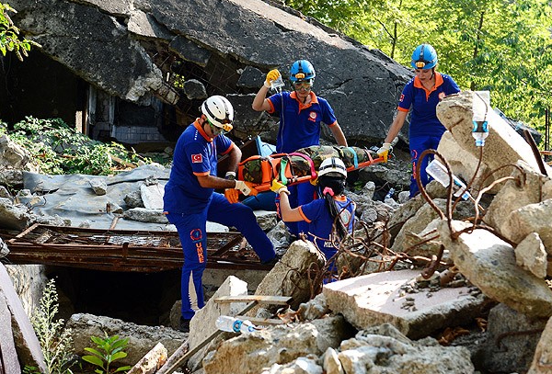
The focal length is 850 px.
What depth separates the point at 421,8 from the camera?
1926cm

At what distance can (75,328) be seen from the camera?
6.48 metres

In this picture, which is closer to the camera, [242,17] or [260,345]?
[260,345]

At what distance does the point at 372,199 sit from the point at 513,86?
5574 mm

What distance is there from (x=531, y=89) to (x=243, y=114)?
578cm

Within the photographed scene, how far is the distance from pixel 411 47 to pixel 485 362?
16.9 meters

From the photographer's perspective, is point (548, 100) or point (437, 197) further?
point (548, 100)

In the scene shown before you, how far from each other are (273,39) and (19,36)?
3616mm

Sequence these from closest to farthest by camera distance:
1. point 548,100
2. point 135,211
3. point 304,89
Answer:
point 304,89
point 135,211
point 548,100

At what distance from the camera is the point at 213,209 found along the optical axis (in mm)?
6900

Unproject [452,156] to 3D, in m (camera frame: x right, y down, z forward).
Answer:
(1.23, -0.21, 5.90)

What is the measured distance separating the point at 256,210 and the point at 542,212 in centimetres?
574

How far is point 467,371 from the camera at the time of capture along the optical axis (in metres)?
2.97

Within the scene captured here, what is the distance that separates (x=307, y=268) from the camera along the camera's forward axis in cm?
488

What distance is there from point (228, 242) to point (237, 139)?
4524 mm

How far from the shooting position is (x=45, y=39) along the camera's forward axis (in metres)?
11.8

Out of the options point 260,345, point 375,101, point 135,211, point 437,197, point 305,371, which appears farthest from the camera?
point 375,101

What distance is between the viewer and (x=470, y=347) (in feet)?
11.0

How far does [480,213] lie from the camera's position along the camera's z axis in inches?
181

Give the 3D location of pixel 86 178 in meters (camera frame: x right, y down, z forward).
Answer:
(-2.25, -0.10, 10.02)

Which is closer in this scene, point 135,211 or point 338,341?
point 338,341

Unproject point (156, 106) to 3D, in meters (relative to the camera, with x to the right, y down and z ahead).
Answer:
(-2.09, -1.42, 14.86)

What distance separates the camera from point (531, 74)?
49.7 ft
